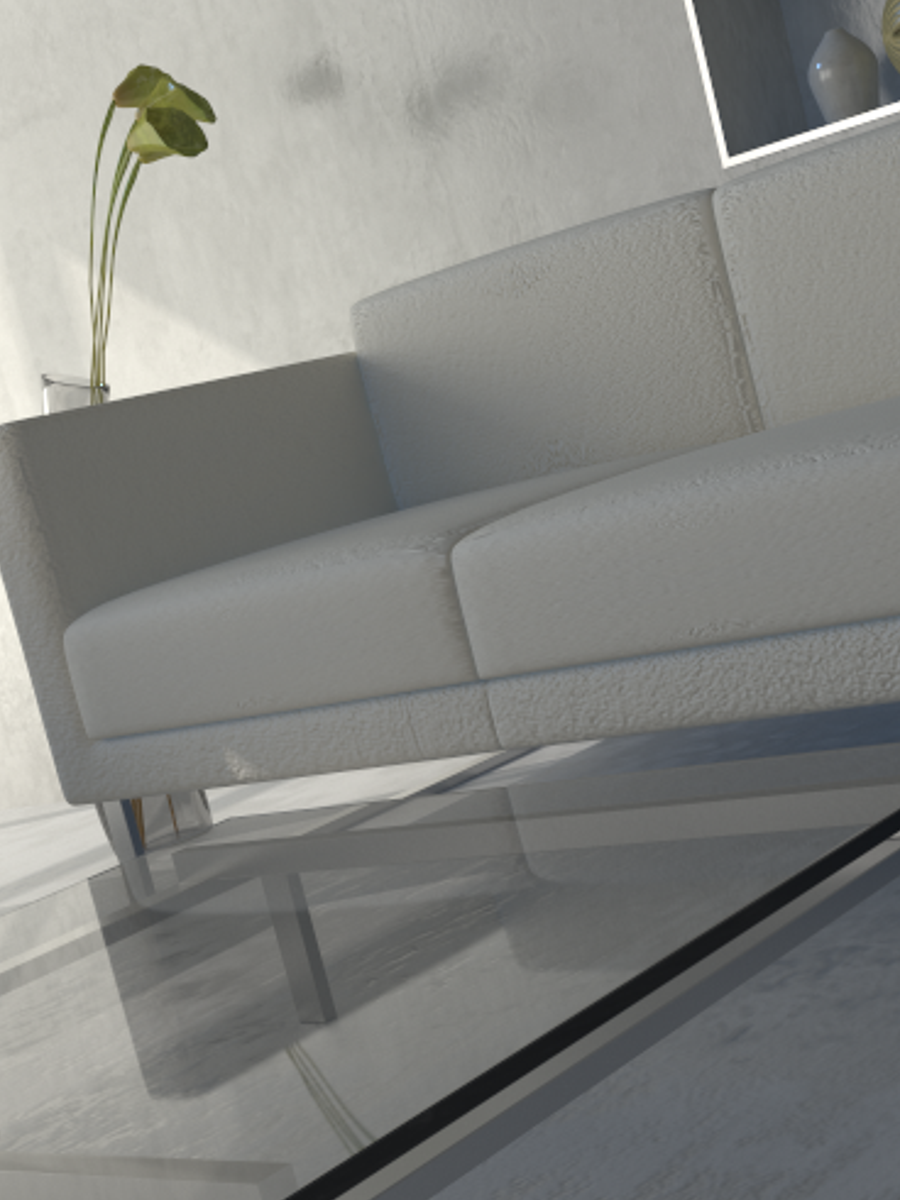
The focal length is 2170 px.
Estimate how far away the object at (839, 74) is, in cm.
268.3
